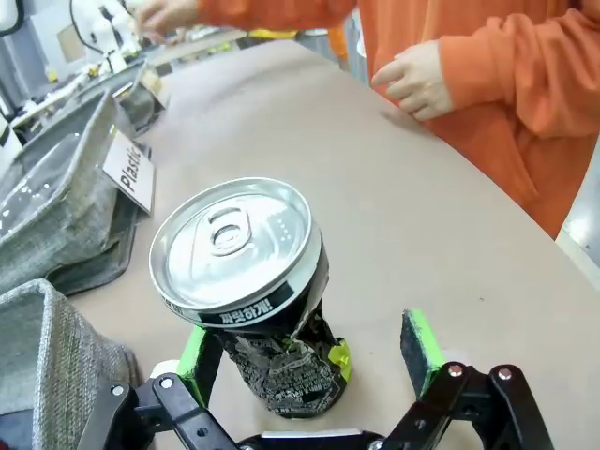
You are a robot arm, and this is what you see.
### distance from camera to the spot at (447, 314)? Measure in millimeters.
210 millimeters

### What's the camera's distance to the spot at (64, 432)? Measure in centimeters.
11.0 centimeters

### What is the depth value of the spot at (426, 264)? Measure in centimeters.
24.3 centimeters

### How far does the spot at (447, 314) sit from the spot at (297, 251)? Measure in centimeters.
15.4 centimeters

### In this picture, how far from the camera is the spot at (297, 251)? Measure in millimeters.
102 millimeters

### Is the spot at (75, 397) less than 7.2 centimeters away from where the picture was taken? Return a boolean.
false

